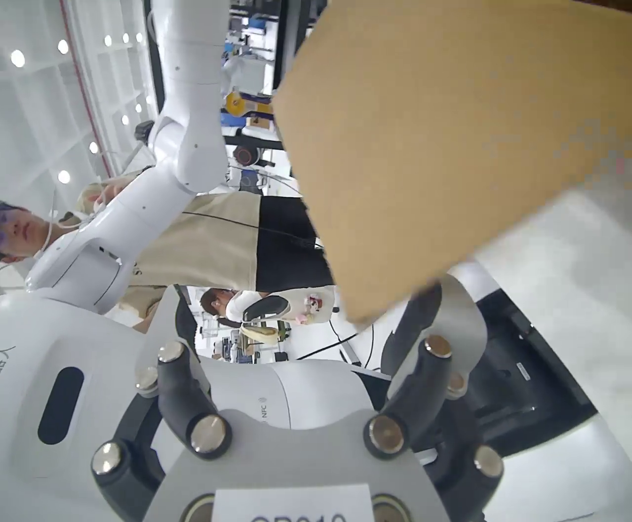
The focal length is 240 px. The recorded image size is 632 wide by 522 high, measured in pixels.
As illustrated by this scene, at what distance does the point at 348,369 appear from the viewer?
454 millimetres

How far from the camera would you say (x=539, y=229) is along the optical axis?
0.681ft

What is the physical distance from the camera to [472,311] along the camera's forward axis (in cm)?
7.9

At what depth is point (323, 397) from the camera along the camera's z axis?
0.36 metres

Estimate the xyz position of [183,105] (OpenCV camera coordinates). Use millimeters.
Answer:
(-180, -221, 329)

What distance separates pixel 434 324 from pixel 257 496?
2.57 inches

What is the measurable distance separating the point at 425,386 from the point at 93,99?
5505 millimetres

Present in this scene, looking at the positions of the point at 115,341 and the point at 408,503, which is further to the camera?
the point at 115,341

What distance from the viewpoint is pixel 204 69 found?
0.30 metres

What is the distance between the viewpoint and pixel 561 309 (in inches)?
7.57

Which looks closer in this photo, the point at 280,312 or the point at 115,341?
the point at 115,341

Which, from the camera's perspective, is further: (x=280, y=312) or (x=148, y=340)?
(x=280, y=312)

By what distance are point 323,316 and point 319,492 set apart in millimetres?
1597

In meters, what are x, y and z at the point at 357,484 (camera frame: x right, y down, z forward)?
(0.010, 0.048, 0.050)

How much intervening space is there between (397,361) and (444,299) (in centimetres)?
2.8

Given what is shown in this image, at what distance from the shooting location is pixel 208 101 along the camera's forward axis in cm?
33.6

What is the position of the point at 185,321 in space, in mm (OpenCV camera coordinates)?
(-51, 25, 98)

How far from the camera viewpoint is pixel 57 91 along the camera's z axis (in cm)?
302.0

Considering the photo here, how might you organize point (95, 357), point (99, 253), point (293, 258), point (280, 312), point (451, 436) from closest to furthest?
point (451, 436) → point (95, 357) → point (99, 253) → point (293, 258) → point (280, 312)

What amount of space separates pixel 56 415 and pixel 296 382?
279 millimetres

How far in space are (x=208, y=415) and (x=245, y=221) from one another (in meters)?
0.79

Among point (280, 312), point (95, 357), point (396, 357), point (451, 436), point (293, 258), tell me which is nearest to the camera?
point (451, 436)

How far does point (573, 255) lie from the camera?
0.18 metres
